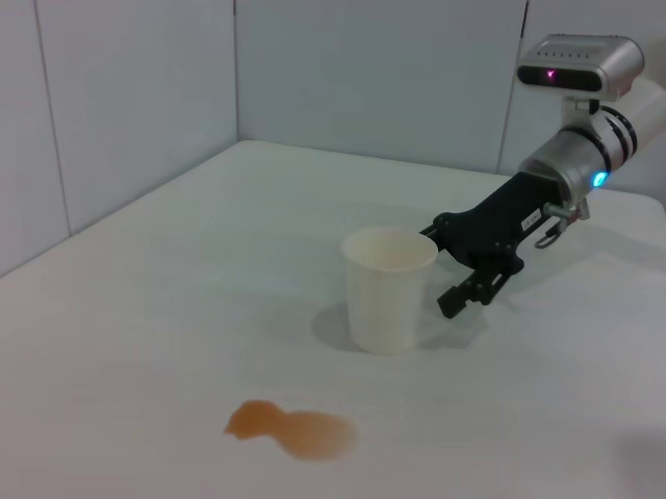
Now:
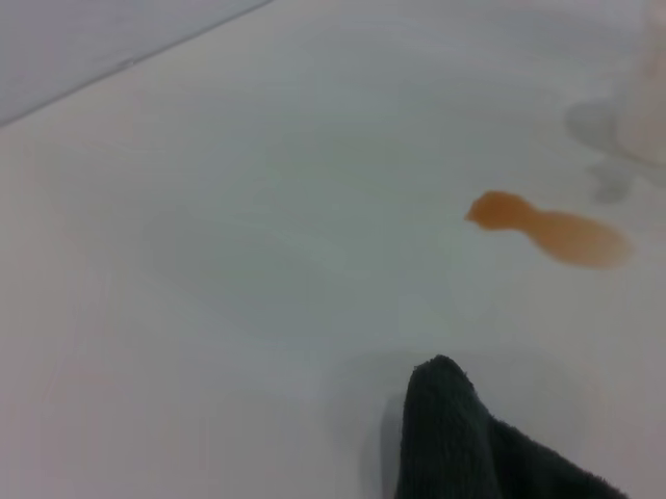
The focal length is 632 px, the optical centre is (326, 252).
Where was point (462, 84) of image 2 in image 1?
[230, 302]
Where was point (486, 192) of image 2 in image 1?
[243, 403]
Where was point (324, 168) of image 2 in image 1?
[99, 404]
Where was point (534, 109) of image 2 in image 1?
[288, 318]
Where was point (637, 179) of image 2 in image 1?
[365, 370]
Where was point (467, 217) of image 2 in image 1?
[226, 430]
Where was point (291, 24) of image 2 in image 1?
[80, 262]
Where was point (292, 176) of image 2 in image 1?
[69, 416]
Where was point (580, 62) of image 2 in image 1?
[327, 270]
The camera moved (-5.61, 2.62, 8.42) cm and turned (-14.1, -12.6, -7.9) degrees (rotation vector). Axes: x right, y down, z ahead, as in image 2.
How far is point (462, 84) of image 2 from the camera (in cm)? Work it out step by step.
In image 1: (230, 302)
Lens distortion: small
Without the rotation = (230, 302) rotated by (14.1, 12.6, 7.9) degrees = (375, 141)
Disparity in x = 375 - 462 = -87 px
Pixels from centre = 375 - 326 = 49 px
Depth = (focal length * move right - pixels from centre * move ahead) / disparity = (632 * (-5.61) - 49 * 8.42) / (-87) = (-3545.52 - 412.58) / (-87) = -3958.1 / (-87) = 45.5 cm
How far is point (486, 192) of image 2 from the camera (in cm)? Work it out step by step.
In image 1: (243, 403)
Lens distortion: small
Without the rotation = (243, 403) rotated by (14.1, 12.6, 7.9) degrees = (374, 241)
Disparity in x = 374 - 486 = -112 px
Pixels from centre = 374 - 326 = 48 px
Depth = (focal length * move right - pixels from centre * move ahead) / disparity = (632 * (-5.61) - 48 * 8.42) / (-112) = (-3545.52 - 404.16) / (-112) = -3949.68 / (-112) = 35.3 cm
